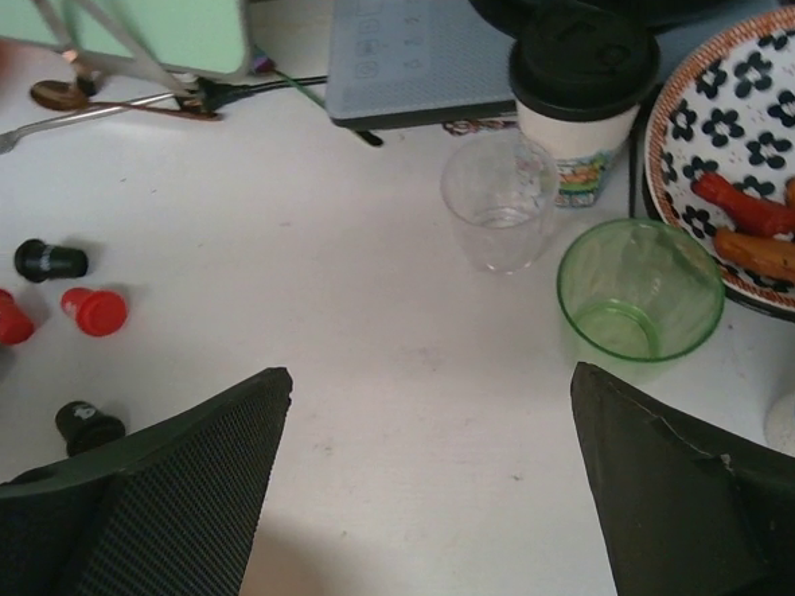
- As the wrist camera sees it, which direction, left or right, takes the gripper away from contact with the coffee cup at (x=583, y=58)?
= left
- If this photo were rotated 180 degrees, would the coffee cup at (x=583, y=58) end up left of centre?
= yes
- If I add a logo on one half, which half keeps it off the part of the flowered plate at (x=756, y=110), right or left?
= left
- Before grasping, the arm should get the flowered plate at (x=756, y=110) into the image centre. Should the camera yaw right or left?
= right
